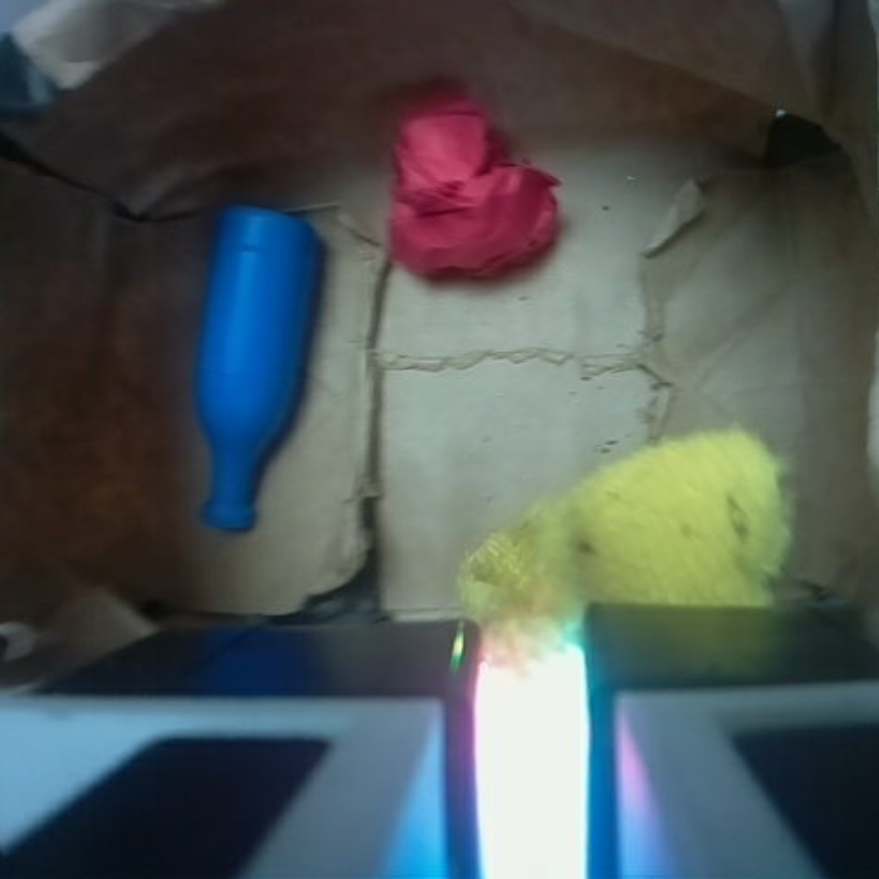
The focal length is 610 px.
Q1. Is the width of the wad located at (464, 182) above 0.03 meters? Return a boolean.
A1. true

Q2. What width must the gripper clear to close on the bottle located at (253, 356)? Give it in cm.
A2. The bottle located at (253, 356): about 3.6 centimeters.

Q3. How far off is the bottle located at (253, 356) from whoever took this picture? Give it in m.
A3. Roughly 0.208 meters from the viewpoint.

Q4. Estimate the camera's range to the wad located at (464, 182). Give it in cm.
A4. I'd estimate 17.5 centimeters.

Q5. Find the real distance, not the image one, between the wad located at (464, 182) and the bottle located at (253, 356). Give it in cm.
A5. Around 9.4 centimeters.

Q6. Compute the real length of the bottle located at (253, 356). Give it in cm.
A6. It measures roughly 11.5 centimeters.

